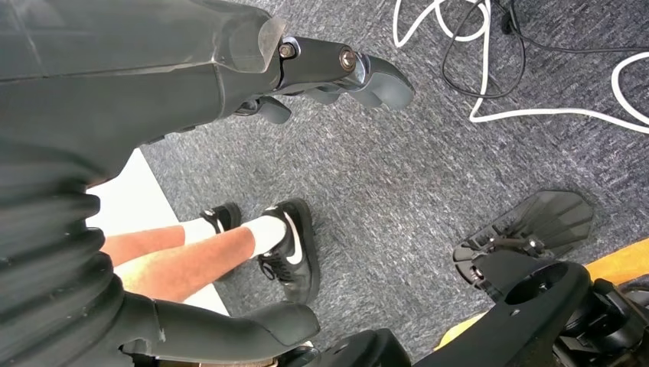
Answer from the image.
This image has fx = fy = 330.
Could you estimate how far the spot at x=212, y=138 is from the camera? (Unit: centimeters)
about 104.6 centimetres
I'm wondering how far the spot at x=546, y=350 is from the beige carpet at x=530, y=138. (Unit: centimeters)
no beige carpet in this image
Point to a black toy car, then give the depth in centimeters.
no black toy car visible
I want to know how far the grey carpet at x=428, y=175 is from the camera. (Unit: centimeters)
about 64.7 centimetres
